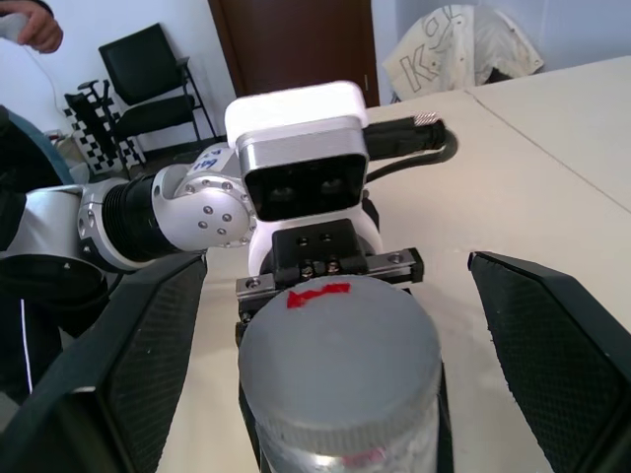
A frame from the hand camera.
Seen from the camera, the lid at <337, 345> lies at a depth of 8 cm.
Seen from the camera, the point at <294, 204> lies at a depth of 14 cm.
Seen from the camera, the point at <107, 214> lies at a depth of 24 cm.
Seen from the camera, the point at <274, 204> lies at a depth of 14 cm.
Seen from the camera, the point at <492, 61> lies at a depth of 112 cm.
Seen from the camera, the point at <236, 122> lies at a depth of 12 cm.
